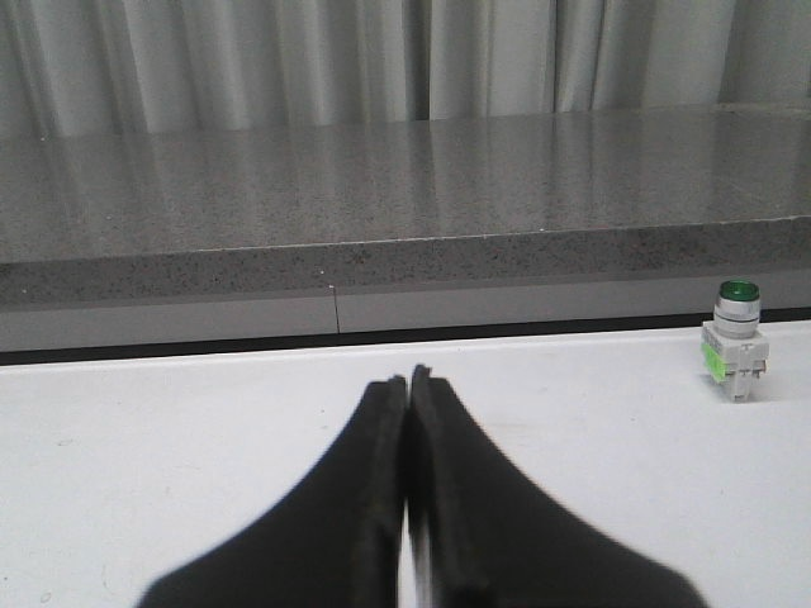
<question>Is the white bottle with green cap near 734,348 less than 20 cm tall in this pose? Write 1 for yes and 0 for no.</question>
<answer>1</answer>
